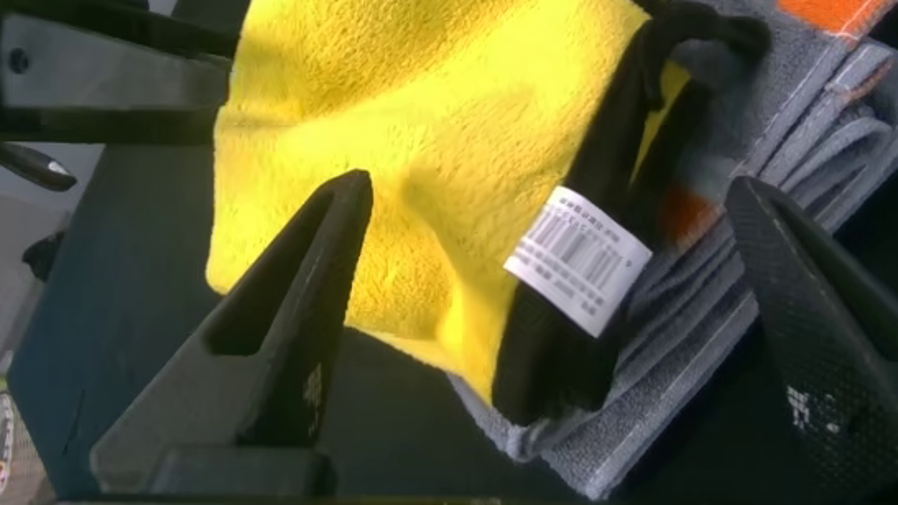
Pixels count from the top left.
Edge to edge, the white tag spans 2.7 cm.
Of the two, the grey towel and the white tag, the one nearest the camera is the white tag.
